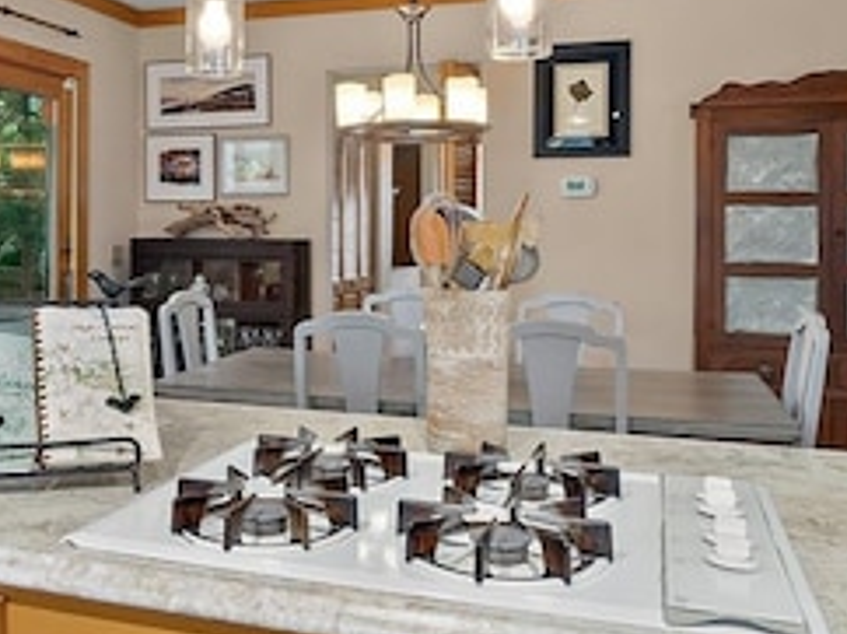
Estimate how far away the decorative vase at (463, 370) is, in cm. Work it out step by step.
Opposite edges: (468, 292), (468, 451)
Real size ≈ 23.1 cm
Apparent size = 451 − 292 = 159 px
Focal length ≈ 970 px
Distance from the camera = focal length × real size ÷ apparent size = 970 × 23.1 ÷ 159 = 140.9 cm
